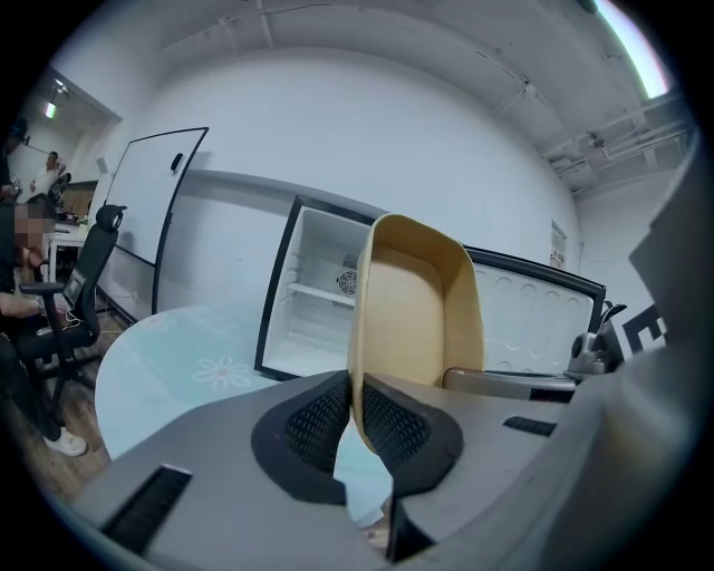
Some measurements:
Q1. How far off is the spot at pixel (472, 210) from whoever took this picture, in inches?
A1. 37.0 inches or so.

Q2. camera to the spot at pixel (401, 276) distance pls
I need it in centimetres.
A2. 16.0 centimetres, roughly.

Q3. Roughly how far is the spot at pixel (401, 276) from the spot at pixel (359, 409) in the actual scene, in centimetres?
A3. approx 11.8 centimetres

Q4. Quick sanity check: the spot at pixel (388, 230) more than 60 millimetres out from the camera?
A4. yes

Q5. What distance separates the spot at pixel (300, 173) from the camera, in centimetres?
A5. The spot at pixel (300, 173) sits about 80.8 centimetres away.

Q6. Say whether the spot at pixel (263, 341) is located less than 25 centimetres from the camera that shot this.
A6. no

